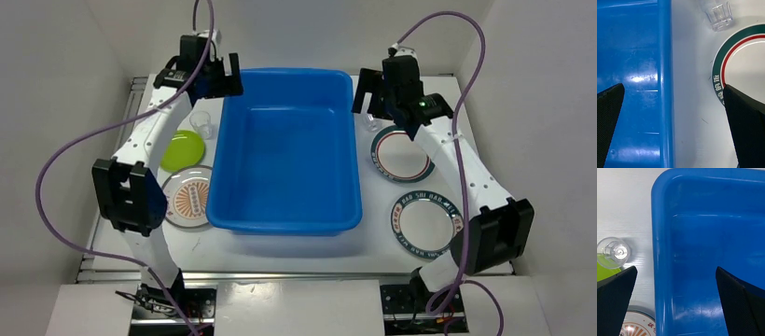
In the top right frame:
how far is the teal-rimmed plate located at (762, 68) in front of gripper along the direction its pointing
15.0 centimeters.
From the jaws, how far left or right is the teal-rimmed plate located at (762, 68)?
18.2 centimeters right.
